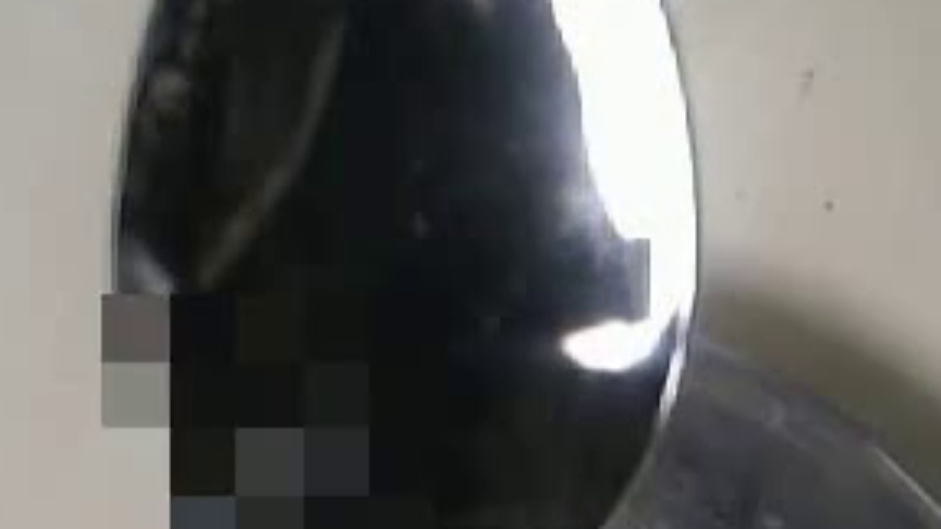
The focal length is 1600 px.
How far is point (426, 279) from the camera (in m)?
0.11
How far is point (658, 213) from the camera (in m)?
0.11
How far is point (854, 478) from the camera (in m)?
0.27
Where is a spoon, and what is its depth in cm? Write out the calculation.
Location: (413, 220)
Opposite edges: (115, 246), (697, 246)
Apparent size = 697 - 115 = 582 px
Physical size ≈ 3.9 cm
Depth = focal length × physical size / apparent size = 1600 × 3.9 / 582 = 10.7 cm
